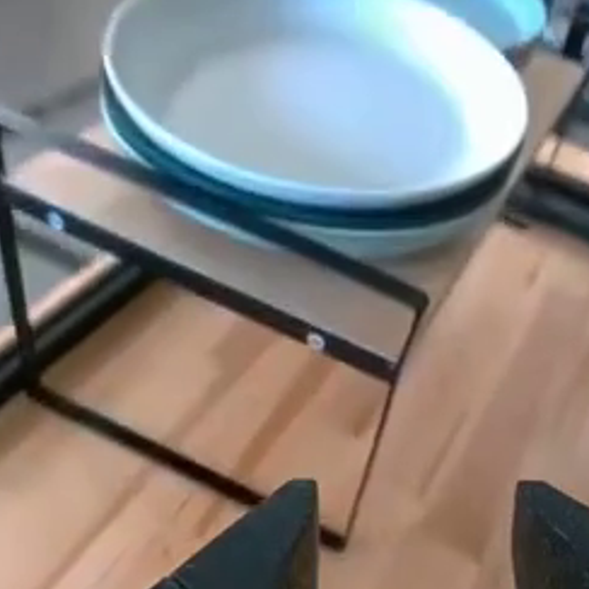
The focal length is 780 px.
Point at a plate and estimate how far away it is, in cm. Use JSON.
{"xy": [293, 73], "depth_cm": 39.7}
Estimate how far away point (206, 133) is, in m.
0.352
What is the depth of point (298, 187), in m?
0.300
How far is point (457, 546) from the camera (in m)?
0.435
